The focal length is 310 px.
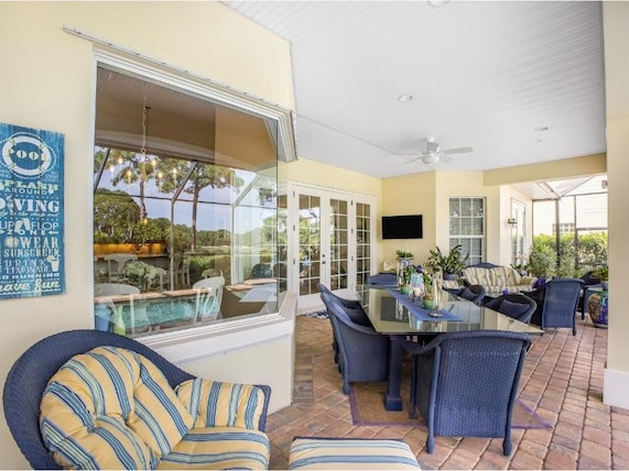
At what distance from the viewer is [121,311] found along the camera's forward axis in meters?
2.10

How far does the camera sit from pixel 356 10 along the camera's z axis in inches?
86.8

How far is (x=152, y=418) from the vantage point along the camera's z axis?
55.0 inches

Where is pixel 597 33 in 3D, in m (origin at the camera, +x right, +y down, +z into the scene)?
(2.17, -1.56, 2.52)

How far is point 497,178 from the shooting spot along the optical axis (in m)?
6.95

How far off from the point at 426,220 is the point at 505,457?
18.3 ft

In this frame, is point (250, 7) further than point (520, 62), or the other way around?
point (520, 62)

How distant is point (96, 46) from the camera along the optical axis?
1675 millimetres

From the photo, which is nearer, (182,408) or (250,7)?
(182,408)

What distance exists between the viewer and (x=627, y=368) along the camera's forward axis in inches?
108

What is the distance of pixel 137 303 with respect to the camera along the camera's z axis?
240cm

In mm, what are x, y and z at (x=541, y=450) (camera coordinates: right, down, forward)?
(1467, 1400, 2107)

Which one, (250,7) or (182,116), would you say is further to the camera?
(182,116)

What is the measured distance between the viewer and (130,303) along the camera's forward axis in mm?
2294

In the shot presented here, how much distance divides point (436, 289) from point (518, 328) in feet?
2.34

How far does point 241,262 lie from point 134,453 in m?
2.79

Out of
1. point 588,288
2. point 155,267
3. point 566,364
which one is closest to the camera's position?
point 566,364

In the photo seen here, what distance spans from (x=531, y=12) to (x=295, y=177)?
3.97 metres

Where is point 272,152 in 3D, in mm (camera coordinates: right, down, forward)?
(-489, -949, 3555)

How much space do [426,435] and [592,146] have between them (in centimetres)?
580

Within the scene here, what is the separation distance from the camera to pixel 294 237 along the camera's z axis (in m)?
5.74

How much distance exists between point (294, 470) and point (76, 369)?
1.02 m

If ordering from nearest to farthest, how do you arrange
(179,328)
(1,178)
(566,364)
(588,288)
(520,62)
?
(1,178) → (179,328) → (520,62) → (566,364) → (588,288)
